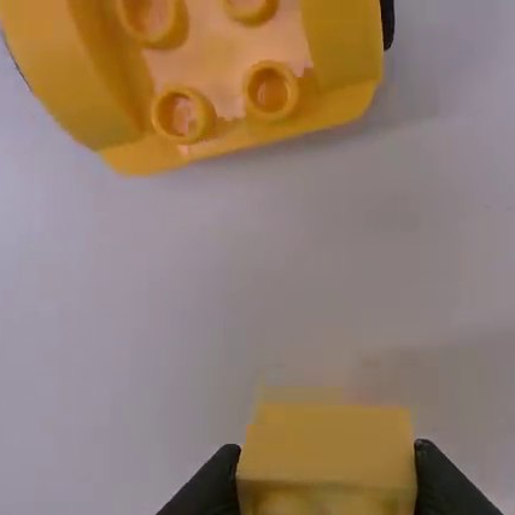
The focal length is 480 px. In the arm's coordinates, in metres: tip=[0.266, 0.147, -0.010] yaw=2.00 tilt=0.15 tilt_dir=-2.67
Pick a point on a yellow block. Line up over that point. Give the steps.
Yellow block: pixel (326, 440)
Going straight down, the gripper lands at: (328, 468)
Error right in the picture ≈ 0.000 m
Error up in the picture ≈ 0.009 m
Picture right, in the arm's axes = (cos(yaw), sin(yaw)) = (cos(2.00), sin(2.00)) = (-0.416, 0.909)
Picture up, in the arm's axes = (-sin(yaw), cos(yaw)) = (-0.909, -0.416)
Move = error right * picture right + error up * picture up = 0.000 * (-0.416, 0.909) + 0.009 * (-0.909, -0.416) = (-0.008, -0.004) m
New position = tip + move = (0.266, 0.147) + (-0.008, -0.004) = (0.258, 0.143) m
Length of the move = sqrt((-0.008)^2 + (-0.004)^2) = 0.009 m
Lined up to begin with (within 0.02 m)? 0.009 < 0.02, so yes
